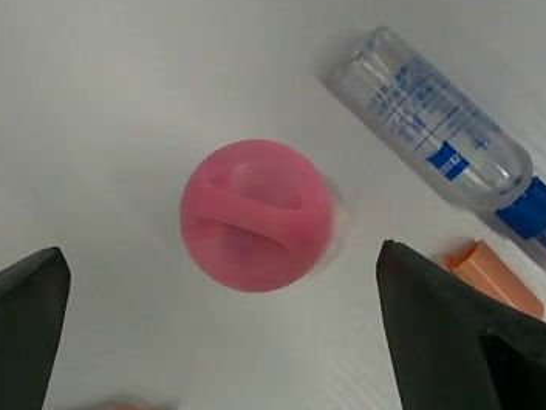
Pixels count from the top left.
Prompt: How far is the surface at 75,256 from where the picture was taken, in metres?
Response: Approximately 0.296 metres.

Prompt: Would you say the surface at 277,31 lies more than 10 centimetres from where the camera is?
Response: yes

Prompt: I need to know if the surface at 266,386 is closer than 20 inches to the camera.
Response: yes

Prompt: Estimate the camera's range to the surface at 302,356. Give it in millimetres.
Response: Roughly 280 millimetres from the viewpoint.

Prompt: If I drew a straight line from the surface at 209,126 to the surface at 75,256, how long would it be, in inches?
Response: ~3.6 inches

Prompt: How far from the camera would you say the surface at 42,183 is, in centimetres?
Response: It's roughly 29.9 centimetres from the lens.

